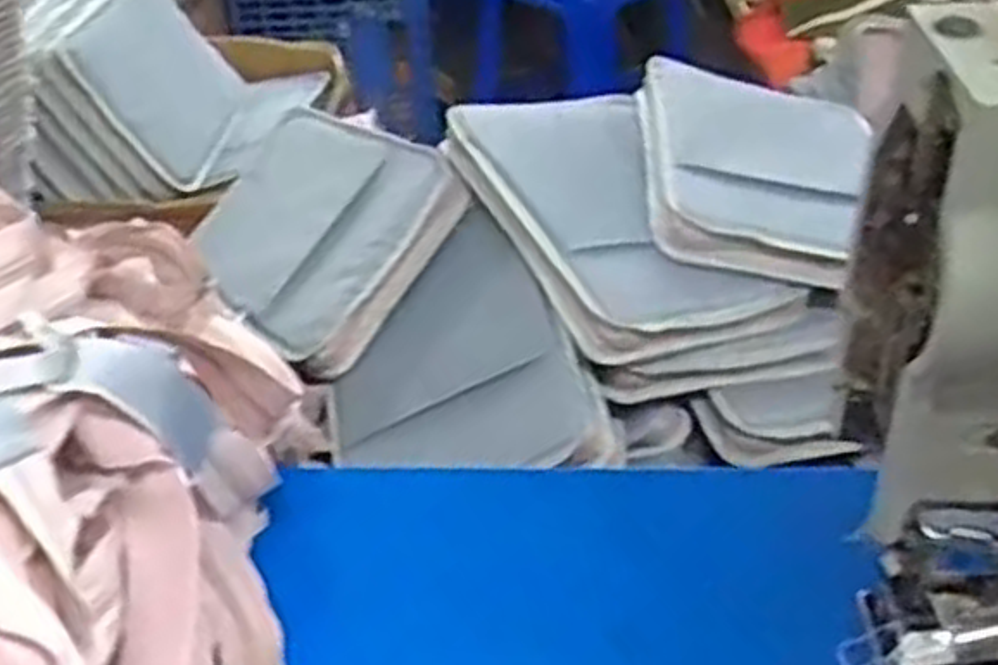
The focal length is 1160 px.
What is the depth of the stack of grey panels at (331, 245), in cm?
109.5
